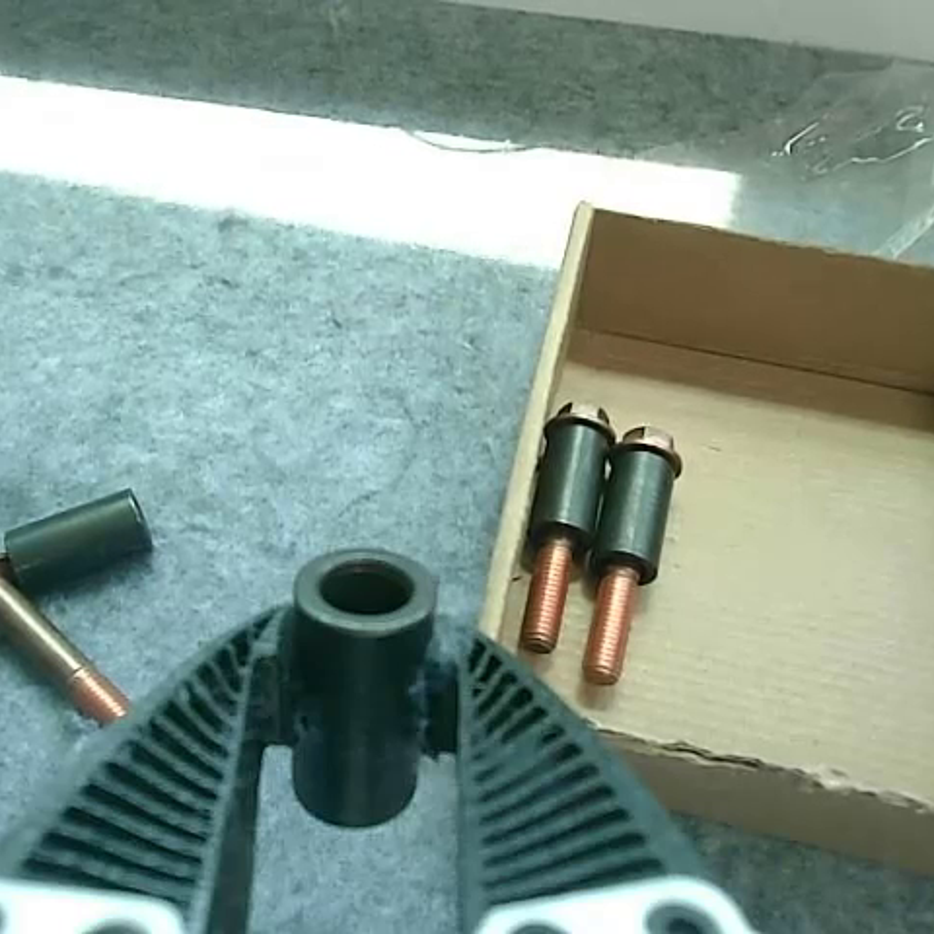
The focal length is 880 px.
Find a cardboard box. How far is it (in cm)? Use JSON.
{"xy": [810, 695], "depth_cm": 22.5}
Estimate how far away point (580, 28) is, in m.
0.41
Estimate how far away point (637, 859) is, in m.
0.08
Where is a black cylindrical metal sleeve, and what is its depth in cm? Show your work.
Location: (339, 709)
Endpoints: (341, 823), (366, 552)
Size in pixels = √((366 - 341)² + (823 - 552)²) = 272 px
Physical size ≈ 3.8 cm
Distance from the camera = focal length × physical size / size in pixels = 880 × 3.8 / 272 = 12.3 cm
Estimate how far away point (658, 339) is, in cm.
29.1
